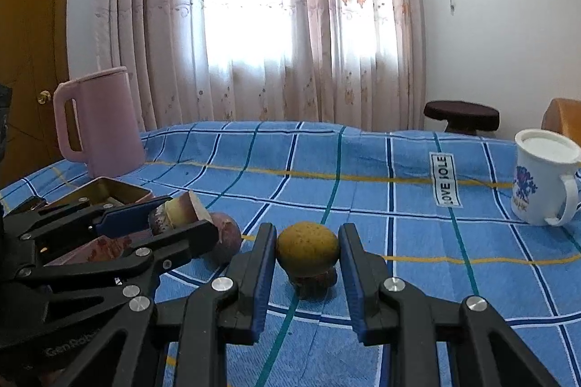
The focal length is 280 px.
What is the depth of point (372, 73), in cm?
195.3
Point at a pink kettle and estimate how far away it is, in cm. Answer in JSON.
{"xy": [112, 149], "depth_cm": 45.7}
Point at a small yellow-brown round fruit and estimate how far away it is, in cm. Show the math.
Position in the image: (307, 249)
Opposite edges: (307, 221), (307, 277)
Apparent span = 277 - 221 = 56 px
Physical span ≈ 2.4 cm
Depth = focal length · physical span / apparent span = 280 · 2.4 / 56 = 12.0 cm
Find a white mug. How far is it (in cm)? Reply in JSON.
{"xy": [539, 190], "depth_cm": 23.2}
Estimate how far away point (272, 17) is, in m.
1.307
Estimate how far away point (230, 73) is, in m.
1.258
